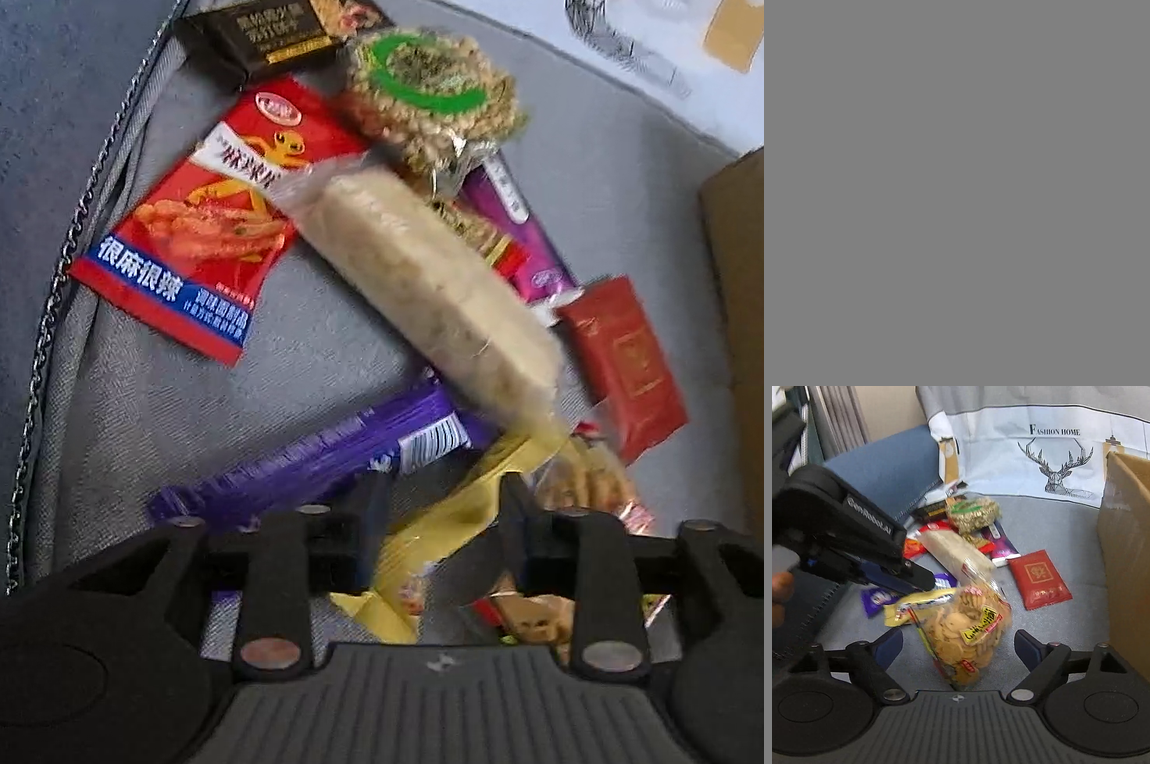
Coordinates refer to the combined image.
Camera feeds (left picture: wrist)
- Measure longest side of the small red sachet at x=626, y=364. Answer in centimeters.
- Probably 8.2 centimeters.
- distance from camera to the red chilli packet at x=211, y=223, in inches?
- The depth is 7.6 inches.
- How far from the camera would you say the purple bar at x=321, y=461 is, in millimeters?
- About 166 millimeters.
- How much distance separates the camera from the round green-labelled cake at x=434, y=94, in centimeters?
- The camera is 23.2 centimeters from the round green-labelled cake at x=434, y=94.
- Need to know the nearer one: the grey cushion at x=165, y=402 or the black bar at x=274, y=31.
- It looks like the grey cushion is nearer.
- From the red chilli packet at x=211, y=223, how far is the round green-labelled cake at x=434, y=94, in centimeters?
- Around 10.9 centimeters.
